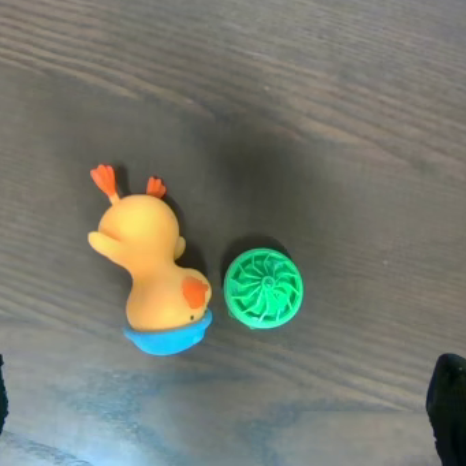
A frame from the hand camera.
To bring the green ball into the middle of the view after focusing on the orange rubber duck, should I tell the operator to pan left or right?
right
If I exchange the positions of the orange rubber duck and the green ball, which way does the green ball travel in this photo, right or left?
left
